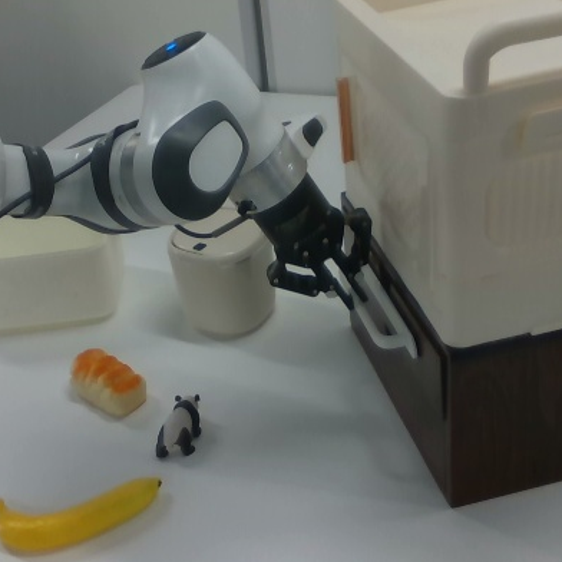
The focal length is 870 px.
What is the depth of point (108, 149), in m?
0.800
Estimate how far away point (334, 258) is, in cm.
93.2
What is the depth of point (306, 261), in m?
0.926
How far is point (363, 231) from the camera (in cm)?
92.6
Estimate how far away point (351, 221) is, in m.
0.926
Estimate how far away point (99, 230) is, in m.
0.860
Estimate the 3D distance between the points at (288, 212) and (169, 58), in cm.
19.7
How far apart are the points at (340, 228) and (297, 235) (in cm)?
5.9
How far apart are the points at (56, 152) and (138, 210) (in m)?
0.099
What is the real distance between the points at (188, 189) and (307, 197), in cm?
16.7
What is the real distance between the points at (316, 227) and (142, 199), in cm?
20.3
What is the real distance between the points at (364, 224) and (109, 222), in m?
0.271
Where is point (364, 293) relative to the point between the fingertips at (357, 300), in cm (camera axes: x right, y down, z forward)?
0.6, -0.8, -1.3
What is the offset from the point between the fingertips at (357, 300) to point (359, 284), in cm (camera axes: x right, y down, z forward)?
-0.1, -1.8, -2.0
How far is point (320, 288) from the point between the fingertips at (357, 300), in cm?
5.3
